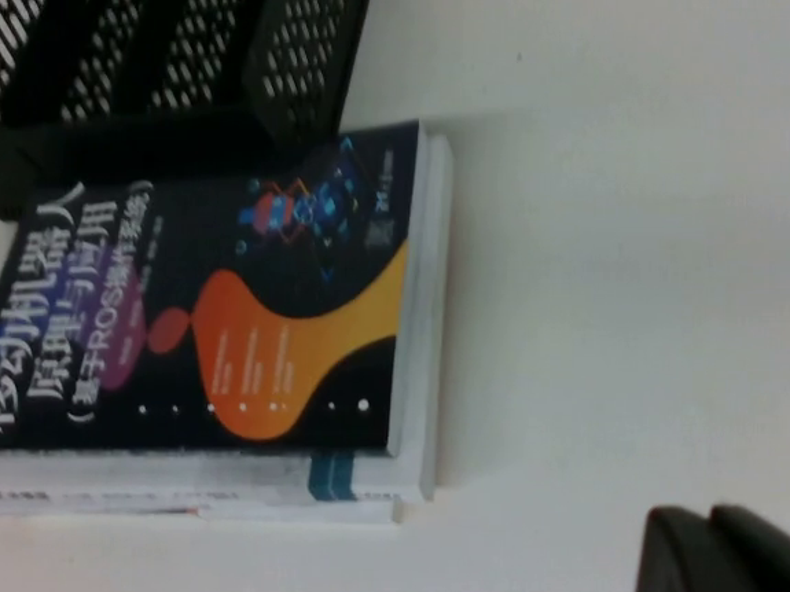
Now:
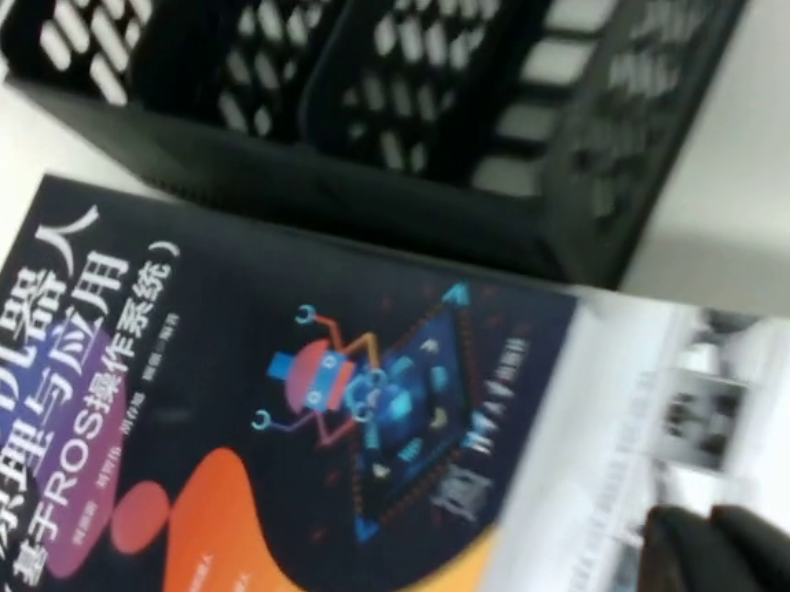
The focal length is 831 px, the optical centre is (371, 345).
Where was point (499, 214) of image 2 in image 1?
[227, 103]
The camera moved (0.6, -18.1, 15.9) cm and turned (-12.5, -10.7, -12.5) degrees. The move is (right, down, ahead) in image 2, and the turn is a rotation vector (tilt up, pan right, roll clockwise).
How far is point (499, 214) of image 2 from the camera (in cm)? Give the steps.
Match in image 1: (227, 103)
Lens distortion: small
Corrected for the turn = (227, 103) rotated by (12.5, 10.7, 12.5) degrees = (458, -117)
Parallax in y = -117 - 214 = -331 px
Pixels from centre = -117 - 345 = -462 px
Depth = (focal length · move down - pixels from centre · move ahead) / parallax = (831 · (-18.1) - (-462) · 15.9) / (-331) = (-15041.1 - (-7345.8)) / (-331) = -7695.3 / (-331) = 23.2 cm
